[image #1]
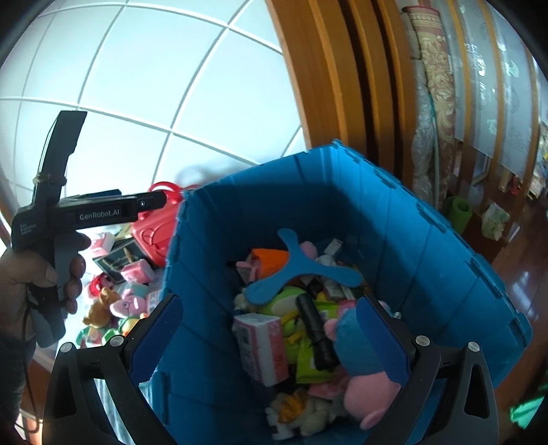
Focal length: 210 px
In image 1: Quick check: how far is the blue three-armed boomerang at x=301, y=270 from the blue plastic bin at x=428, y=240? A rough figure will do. Approx. 29cm
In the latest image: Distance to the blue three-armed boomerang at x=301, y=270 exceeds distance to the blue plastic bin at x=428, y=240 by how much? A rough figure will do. Approx. 23cm
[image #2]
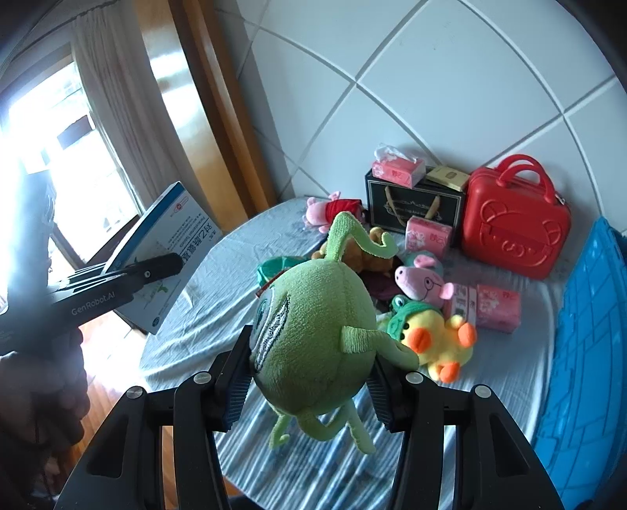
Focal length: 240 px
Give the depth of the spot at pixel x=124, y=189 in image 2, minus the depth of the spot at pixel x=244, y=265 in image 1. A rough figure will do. 73cm
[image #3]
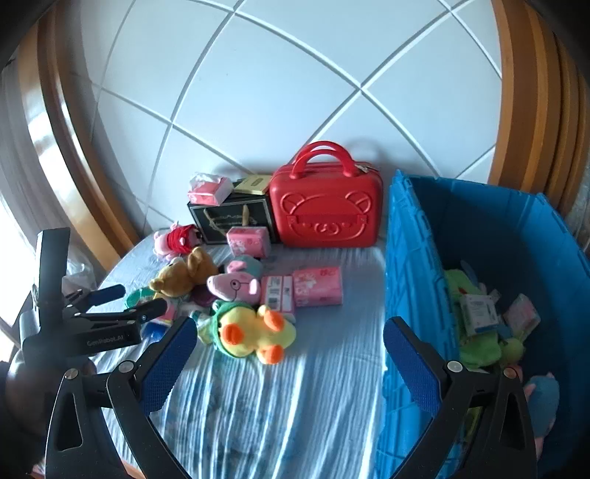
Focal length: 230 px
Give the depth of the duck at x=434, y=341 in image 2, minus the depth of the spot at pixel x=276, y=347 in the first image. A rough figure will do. 6cm
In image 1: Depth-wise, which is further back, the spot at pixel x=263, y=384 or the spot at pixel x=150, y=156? The spot at pixel x=150, y=156
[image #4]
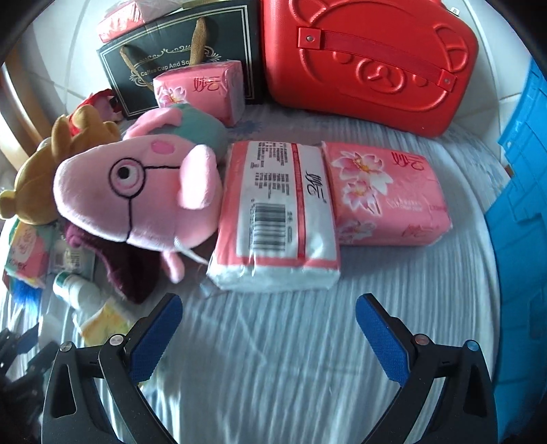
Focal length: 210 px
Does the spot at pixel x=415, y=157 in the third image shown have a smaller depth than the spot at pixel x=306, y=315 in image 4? No
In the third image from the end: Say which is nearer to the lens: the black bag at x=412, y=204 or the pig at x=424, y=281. The pig
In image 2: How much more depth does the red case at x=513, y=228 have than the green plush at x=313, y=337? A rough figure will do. Approx. 33cm
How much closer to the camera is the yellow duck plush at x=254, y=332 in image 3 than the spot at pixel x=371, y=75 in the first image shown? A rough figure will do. 7cm
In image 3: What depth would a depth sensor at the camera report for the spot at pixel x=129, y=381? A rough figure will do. Approx. 6cm
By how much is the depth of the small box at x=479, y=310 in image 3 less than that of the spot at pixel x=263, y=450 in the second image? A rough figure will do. 7cm
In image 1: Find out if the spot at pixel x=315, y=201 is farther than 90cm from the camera No
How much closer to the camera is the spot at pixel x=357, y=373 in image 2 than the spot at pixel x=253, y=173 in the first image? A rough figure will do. 42cm
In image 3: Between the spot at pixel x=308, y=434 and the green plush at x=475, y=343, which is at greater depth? The spot at pixel x=308, y=434
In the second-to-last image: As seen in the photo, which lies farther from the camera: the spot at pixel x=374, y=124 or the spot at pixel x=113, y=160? The spot at pixel x=113, y=160
